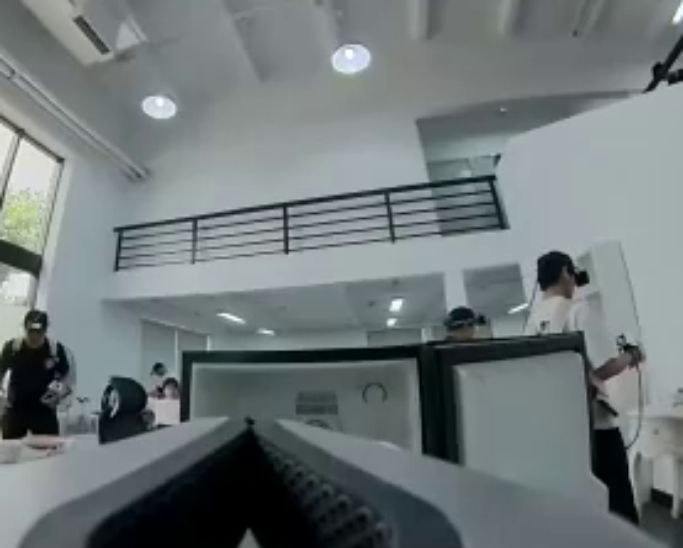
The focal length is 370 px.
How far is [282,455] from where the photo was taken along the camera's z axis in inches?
3.54

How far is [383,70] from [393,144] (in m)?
1.317

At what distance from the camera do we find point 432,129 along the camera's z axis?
529.6cm

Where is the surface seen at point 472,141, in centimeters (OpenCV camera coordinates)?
(193.9, -185.9, 523.2)

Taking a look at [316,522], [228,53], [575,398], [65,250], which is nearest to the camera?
[316,522]

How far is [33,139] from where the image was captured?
371.4 cm

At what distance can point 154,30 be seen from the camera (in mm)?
3932

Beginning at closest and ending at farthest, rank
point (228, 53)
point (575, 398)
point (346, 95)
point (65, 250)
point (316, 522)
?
point (316, 522) < point (575, 398) < point (65, 250) < point (228, 53) < point (346, 95)

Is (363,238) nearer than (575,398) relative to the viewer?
No

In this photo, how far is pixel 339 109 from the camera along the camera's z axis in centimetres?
523.6

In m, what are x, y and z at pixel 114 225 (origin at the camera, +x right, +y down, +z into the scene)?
(-3.435, -0.704, 4.950)

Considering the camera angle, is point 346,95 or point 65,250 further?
point 346,95

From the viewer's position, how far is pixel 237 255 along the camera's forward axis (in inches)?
192.13

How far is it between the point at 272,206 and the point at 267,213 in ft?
0.416

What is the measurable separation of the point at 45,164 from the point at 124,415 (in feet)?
15.464

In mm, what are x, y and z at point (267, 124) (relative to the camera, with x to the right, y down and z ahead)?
(-1072, -2276, 5308)

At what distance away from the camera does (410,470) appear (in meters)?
0.081

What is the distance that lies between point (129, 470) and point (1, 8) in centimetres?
545.6

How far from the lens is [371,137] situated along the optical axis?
509.3 centimetres

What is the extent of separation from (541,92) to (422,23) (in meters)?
1.956

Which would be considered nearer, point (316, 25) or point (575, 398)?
point (575, 398)

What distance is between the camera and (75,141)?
416.5cm

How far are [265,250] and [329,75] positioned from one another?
9.728 ft
